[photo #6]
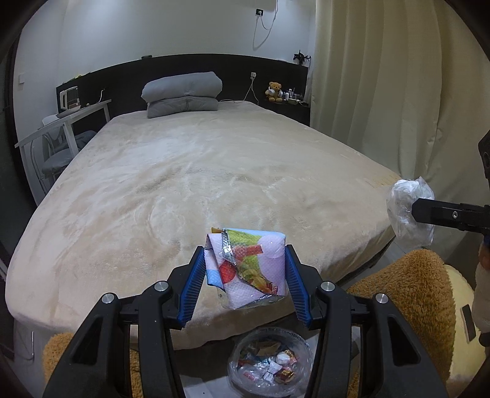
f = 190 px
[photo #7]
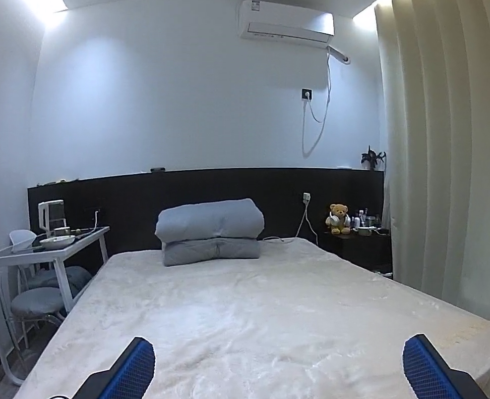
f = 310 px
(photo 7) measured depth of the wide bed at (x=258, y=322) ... 96.0 cm
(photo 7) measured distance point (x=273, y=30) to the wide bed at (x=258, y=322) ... 230.3 cm
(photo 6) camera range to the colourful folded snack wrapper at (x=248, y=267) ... 10.0 cm
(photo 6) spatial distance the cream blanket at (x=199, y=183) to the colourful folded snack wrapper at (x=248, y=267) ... 41.1 cm
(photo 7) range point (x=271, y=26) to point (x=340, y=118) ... 101.0 cm
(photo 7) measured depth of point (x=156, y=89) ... 232.3 cm
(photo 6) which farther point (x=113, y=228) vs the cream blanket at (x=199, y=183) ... the cream blanket at (x=199, y=183)
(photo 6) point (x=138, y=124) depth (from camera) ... 110.5 cm
